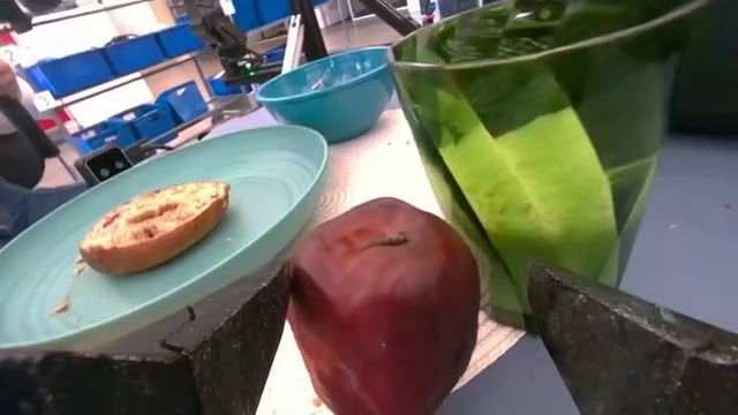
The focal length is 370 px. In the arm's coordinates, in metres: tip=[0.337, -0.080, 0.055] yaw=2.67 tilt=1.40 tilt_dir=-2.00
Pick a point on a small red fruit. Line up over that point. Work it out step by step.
Small red fruit: pixel (386, 304)
Spot straight below the gripper: (407, 273)
Gap right in the image ≈ -0.006 m
Gap up in the image ≈ -0.015 m
Image right, in the arm's axes = (cos(yaw), sin(yaw)) = (cos(2.67), sin(2.67)) = (-0.891, 0.454)
Image up, in the arm's axes = (-sin(yaw), cos(yaw)) = (-0.454, -0.891)
Move = gap right × image right + gap up × image up = -0.006 × (-0.891, 0.454) + (-0.015) × (-0.454, -0.891) = (0.012, 0.011) m
New position = tip + move = (0.337, -0.080) + (0.012, 0.011) = (0.349, -0.069) m
Distance to move = √(0.012² + 0.011²) = 0.016 m
Already lined up (within 0.02 m)? 0.016 < 0.02, so yes
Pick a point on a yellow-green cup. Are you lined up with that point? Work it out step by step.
Yellow-green cup: pixel (542, 151)
Spot straight below the gripper: (407, 273)
Gap right in the image ≈ 0.042 m
Gap up in the image ≈ 0.009 m
Image right, in the arm's axes = (cos(yaw), sin(yaw)) = (cos(2.67), sin(2.67)) = (-0.891, 0.454)
Image up, in the arm's axes = (-sin(yaw), cos(yaw)) = (-0.454, -0.891)
Move = gap right × image right + gap up × image up = 0.042 × (-0.891, 0.454) + 0.009 × (-0.454, -0.891) = (-0.042, 0.011) m
New position = tip + move = (0.337, -0.080) + (-0.042, 0.011) = (0.295, -0.069) m
Distance to move = √((-0.042)² + 0.011²) = 0.043 m
Lined up (within 0.02 m)? 0.043 ≥ 0.02, so no
